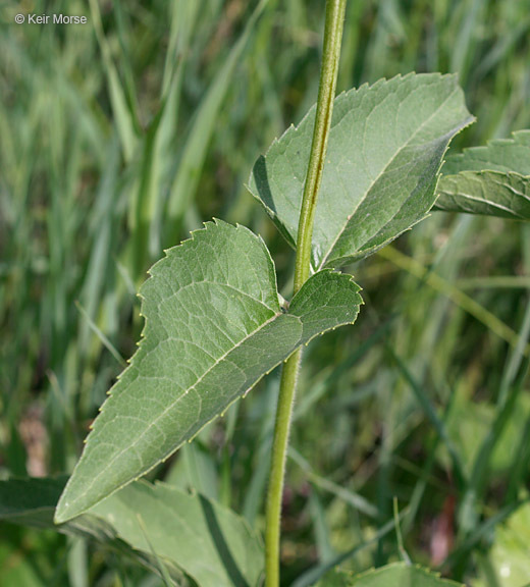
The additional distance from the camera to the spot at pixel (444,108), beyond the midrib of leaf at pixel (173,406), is 7 cm.
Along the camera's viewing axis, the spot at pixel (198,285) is 27 cm out.
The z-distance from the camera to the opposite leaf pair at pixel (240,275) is 28 cm.
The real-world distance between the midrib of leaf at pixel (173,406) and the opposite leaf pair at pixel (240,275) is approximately 5 cm.
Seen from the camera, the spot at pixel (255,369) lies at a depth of 25 cm.
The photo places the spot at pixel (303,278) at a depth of 28 cm.
